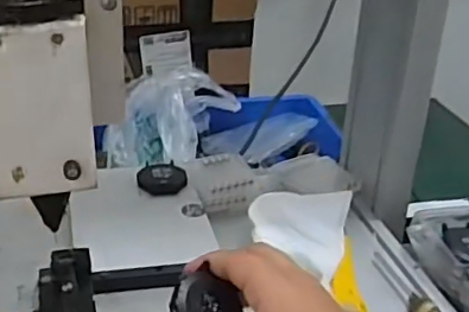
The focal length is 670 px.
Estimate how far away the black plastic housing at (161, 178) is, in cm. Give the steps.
Endpoints: (136, 181), (187, 178)
Actual size ≈ 4.9 cm
Size in pixels = sqrt((187 - 136)^2 + (181 - 178)^2) = 51 px
Distance from the camera = focal length * actual size / size in pixels = 670 * 4.9 / 51 = 64.4 cm
